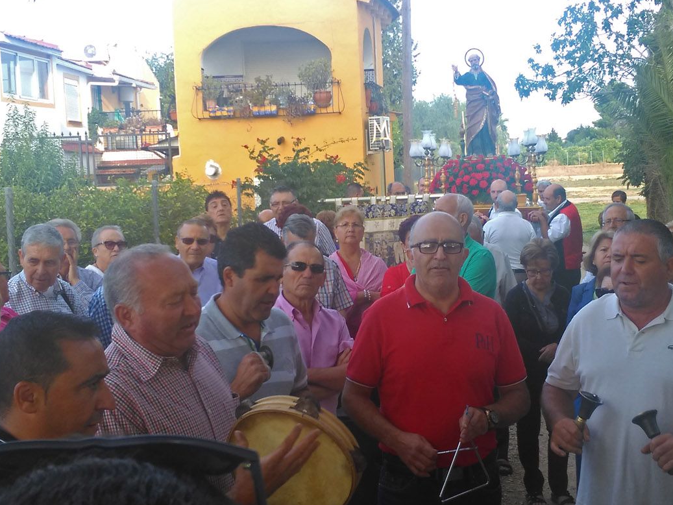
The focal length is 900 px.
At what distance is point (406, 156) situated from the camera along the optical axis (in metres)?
21.8

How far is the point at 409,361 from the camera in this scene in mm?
4050

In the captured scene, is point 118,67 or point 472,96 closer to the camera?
point 472,96

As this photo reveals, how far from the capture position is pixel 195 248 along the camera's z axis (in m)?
6.61

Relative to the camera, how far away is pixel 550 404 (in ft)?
13.2

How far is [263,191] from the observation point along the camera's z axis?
19435mm

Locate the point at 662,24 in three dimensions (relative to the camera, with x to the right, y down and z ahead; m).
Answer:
(5.06, -3.53, 13.86)

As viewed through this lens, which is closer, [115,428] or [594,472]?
[115,428]

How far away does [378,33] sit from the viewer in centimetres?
3009

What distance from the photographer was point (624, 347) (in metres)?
3.81

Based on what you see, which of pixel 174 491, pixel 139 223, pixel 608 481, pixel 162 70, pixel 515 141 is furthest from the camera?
pixel 162 70

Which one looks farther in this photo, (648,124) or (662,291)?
(648,124)

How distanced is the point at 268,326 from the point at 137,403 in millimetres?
1387

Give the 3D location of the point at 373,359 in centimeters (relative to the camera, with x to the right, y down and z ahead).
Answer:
(17, 49, 413)

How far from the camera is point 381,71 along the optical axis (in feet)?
101

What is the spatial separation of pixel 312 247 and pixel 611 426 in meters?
2.07

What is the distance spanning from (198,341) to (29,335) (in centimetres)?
108

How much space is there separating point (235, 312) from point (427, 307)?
0.89m

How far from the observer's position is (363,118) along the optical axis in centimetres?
2694

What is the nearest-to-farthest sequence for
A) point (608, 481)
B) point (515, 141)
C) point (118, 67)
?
point (608, 481) < point (515, 141) < point (118, 67)

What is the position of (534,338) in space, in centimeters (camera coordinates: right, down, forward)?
(144, 63, 650)

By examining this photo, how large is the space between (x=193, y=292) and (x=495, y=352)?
157cm

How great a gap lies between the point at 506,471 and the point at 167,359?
444 centimetres
